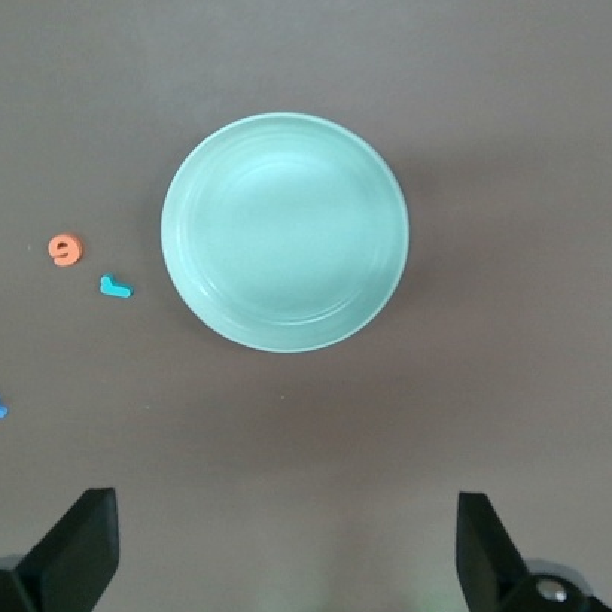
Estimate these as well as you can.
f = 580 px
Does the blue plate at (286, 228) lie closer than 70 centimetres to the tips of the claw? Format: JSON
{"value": true}
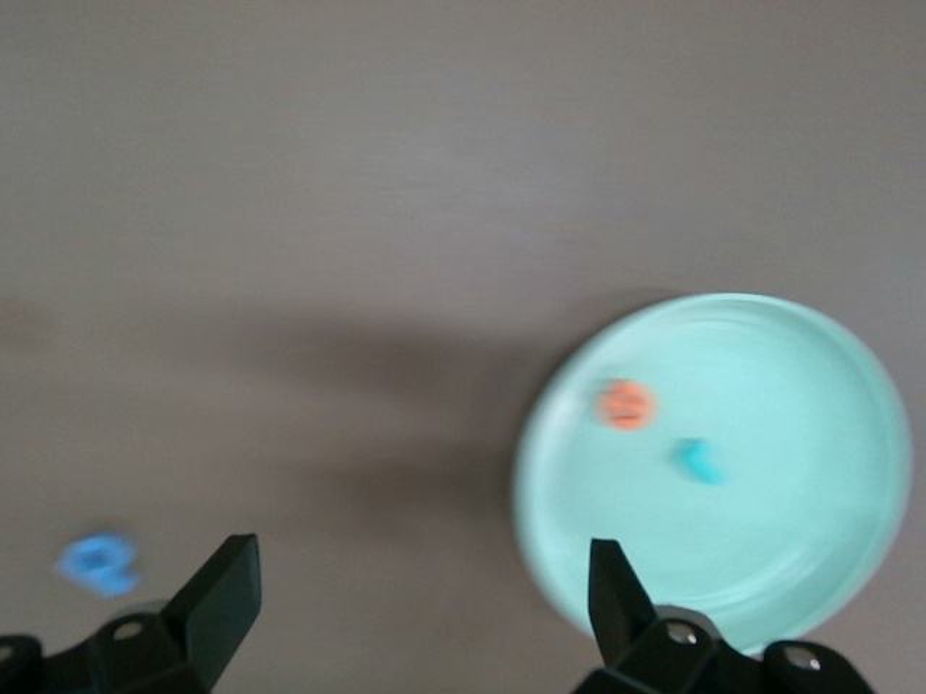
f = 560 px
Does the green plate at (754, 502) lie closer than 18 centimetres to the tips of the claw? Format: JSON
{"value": false}
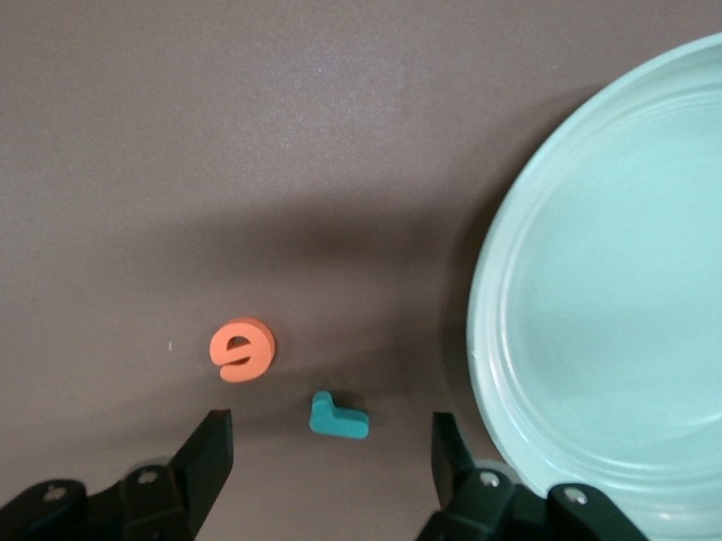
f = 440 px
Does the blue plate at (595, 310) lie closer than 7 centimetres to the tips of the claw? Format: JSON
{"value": false}
